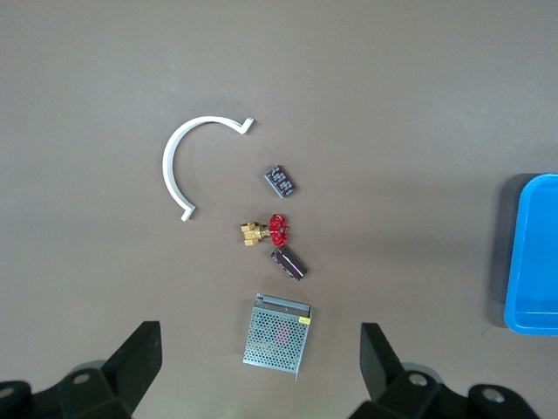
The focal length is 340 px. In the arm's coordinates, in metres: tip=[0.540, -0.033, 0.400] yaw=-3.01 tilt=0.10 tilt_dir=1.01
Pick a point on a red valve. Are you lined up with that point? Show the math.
Red valve: at (277, 223)
Spot straight below the gripper: (291, 209)
Offset right in the image ≈ -0.021 m
Offset up in the image ≈ -0.014 m
Image right, in the arm's axes = (cos(yaw), sin(yaw)) = (cos(-3.01), sin(-3.01)) = (-0.991, -0.131)
Image up, in the arm's axes = (-sin(yaw), cos(yaw)) = (0.131, -0.991)
Move = offset right × image right + offset up × image up = -0.021 × (-0.991, -0.131) + (-0.014) × (0.131, -0.991) = (0.019, 0.017) m
Goal = tip + move = (0.540, -0.033) + (0.019, 0.017) = (0.559, -0.016) m
Distance to move = √(0.019² + 0.017²) = 0.025 m
Lined up (within 0.02 m)? 0.025 ≥ 0.02, so no
